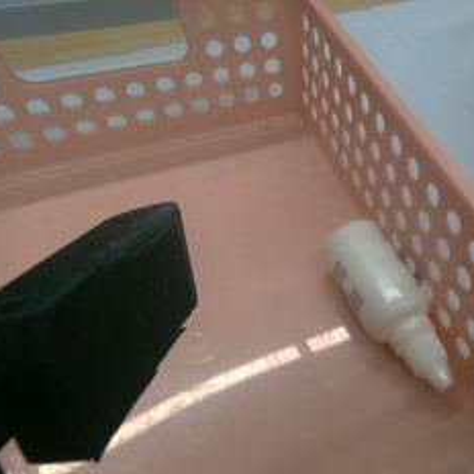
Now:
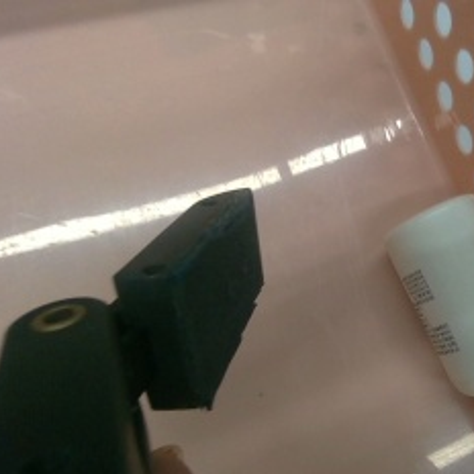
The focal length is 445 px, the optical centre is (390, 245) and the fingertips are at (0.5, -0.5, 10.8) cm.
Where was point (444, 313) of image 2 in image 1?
[354, 281]
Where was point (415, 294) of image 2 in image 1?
[339, 277]
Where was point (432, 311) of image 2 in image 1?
[348, 283]
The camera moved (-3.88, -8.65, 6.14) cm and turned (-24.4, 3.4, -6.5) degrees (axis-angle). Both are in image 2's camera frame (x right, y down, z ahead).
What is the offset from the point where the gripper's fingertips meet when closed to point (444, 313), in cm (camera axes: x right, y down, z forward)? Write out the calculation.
Match in image 1: (354, 281)
Lens distortion: small
With the camera's turn undone = (354, 281) rotated by (24.4, -3.4, 6.5) degrees = (331, 79)
Disparity in y = 79 - 313 = -234 px
Pixels from centre = 79 - 245 = -166 px
Depth = (focal length · move down - pixels from centre · move ahead) / disparity = (445 · (-8.65) - (-166) · 6.14) / (-234) = (-3849.25 - (-1019.24)) / (-234) = -2830.01 / (-234) = 12.1 cm
Right of the camera = (x - centre x) · depth / focal length = (444 - 390) · 12.1 / 445 = 1.5 cm
Down from the camera = (y - centre y) · depth / focal length = (313 - 245) · 12.1 / 445 = 1.8 cm
Offset = (right, down, depth) - fingertips = (1.5, 1.8, 12.1) - (0.5, -0.5, 10.8) = (1.0, 2.3, 1.3) cm
Between the fingers? no
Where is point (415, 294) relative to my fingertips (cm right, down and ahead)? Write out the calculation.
Match in image 1: (339, 277)
Lens distortion: small
With the camera's turn undone = (339, 277) rotated by (24.4, -3.4, 6.5) degrees = (315, 72)
Disparity in y = 72 - 294 = -222 px
Pixels from centre = 72 - 245 = -173 px
Depth = (focal length · move down - pixels from centre · move ahead) / disparity = (445 · (-8.65) - (-173) · 6.14) / (-222) = (-3849.25 - (-1062.22)) / (-222) = -2787.03 / (-222) = 12.6 cm
Right of the camera = (x - centre x) · depth / focal length = (415 - 390) · 12.6 / 445 = 0.7 cm
Down from the camera = (y - centre y) · depth / focal length = (294 - 245) · 12.6 / 445 = 1.4 cm
Offset = (right, down, depth) - fingertips = (0.7, 1.4, 12.6) - (0.5, -0.5, 10.8) = (0.2, 1.9, 1.8) cm
Between the fingers? no
